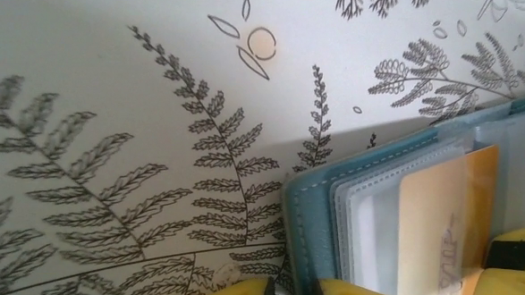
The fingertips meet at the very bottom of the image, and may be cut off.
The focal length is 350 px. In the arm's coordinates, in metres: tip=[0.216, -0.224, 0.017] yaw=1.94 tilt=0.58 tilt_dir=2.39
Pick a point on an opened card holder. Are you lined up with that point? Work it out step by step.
Opened card holder: pixel (308, 219)
Where the gripper would land: (295, 292)
Gap right in the picture ≈ 0.003 m
Gap up in the picture ≈ 0.021 m
Picture right, in the arm's axes = (cos(yaw), sin(yaw)) = (cos(1.94), sin(1.94)) = (-0.361, 0.933)
Picture up, in the arm's axes = (-sin(yaw), cos(yaw)) = (-0.933, -0.361)
Move = gap right · picture right + gap up · picture up = 0.003 · (-0.361, 0.933) + 0.021 · (-0.933, -0.361) = (-0.021, -0.005) m
New position = tip + move = (0.216, -0.224) + (-0.021, -0.005) = (0.195, -0.229) m
Length of the move = √((-0.021)² + (-0.005)²) = 0.022 m
Lined up (within 0.02 m)? 0.022 ≥ 0.02, so no
